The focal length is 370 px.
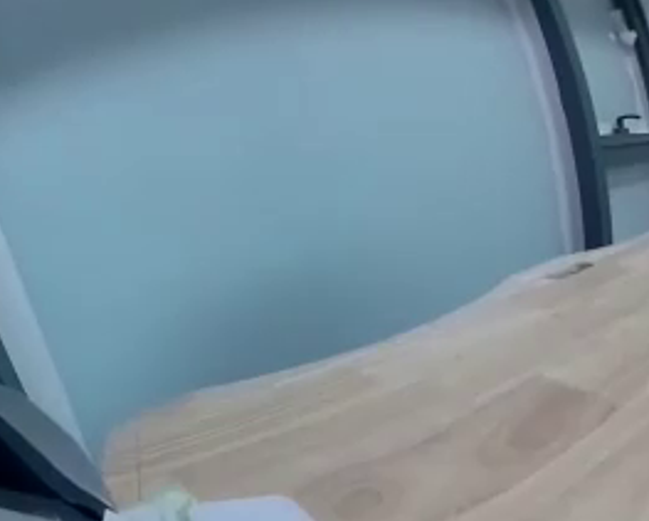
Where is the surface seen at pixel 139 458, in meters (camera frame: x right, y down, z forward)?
(-0.155, 0.173, 0.272)

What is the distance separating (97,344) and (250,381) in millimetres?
428

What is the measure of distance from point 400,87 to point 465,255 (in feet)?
1.46

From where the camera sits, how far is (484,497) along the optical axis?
0.663ft

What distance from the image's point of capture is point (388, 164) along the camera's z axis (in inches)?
38.23

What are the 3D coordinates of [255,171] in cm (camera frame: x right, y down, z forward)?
(-13.4, -18.6, 80.9)

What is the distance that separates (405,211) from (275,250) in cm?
35.5

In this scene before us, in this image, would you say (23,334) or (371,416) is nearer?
(371,416)

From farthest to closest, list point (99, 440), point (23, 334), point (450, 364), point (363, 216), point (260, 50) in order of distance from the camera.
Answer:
1. point (363, 216)
2. point (260, 50)
3. point (99, 440)
4. point (23, 334)
5. point (450, 364)

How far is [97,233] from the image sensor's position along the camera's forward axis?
0.65 meters

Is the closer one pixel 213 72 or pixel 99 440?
pixel 99 440

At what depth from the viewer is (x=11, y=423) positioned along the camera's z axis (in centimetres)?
9.2

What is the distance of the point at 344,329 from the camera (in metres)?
0.92

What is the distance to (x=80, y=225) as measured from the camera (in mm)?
634

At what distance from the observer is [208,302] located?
756 mm

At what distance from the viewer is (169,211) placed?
720mm

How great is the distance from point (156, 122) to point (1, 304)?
18.98 inches

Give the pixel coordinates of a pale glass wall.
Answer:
(215,179)
